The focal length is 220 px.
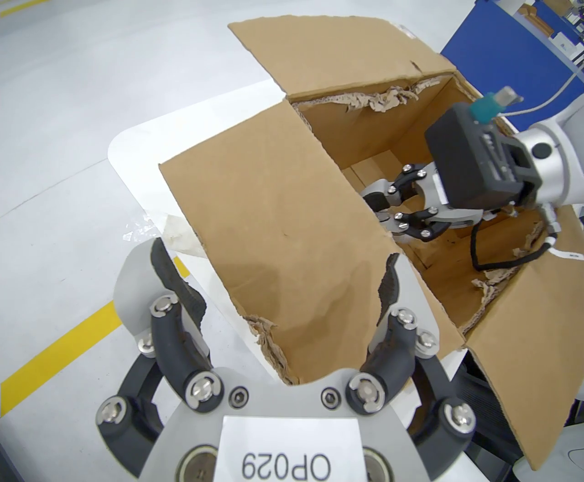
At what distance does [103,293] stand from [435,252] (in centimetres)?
47.7

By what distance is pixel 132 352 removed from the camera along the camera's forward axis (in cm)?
23.3

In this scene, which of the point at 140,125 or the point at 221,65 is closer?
the point at 140,125

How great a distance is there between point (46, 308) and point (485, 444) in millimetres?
1091

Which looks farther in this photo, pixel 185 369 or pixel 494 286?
pixel 494 286

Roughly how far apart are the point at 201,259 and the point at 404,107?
349 mm

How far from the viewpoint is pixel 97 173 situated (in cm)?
29.2

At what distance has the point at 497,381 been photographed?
13.7 cm

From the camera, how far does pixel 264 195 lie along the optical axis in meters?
0.16

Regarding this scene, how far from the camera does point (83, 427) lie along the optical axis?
19.9 centimetres

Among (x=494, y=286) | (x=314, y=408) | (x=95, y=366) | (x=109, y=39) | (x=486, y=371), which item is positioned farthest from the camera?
(x=109, y=39)

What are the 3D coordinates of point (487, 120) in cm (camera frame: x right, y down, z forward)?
(13.0, -8.0, 12.8)

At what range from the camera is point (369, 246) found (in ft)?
0.50

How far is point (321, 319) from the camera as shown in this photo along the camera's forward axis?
141mm

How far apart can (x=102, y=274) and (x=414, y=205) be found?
1.529 feet

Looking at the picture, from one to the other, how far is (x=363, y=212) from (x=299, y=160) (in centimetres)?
6.3

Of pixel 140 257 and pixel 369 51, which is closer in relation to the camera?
pixel 140 257

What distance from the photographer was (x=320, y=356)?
137 mm

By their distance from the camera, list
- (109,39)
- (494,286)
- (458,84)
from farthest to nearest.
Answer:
(109,39) > (458,84) > (494,286)

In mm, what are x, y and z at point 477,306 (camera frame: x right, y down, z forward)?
(156, 49, 167)

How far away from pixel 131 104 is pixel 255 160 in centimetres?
34.3

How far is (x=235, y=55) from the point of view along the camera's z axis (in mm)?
462

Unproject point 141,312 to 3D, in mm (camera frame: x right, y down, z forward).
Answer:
(-54, 25, 81)
